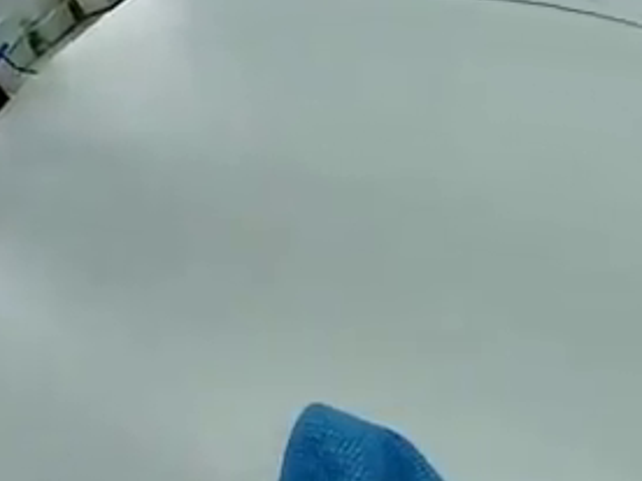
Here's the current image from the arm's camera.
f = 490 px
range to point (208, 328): 19.1 cm.
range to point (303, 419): 12.5 cm.
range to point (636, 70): 24.0 cm.
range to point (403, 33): 31.0 cm.
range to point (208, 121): 29.5 cm.
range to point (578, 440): 12.7 cm.
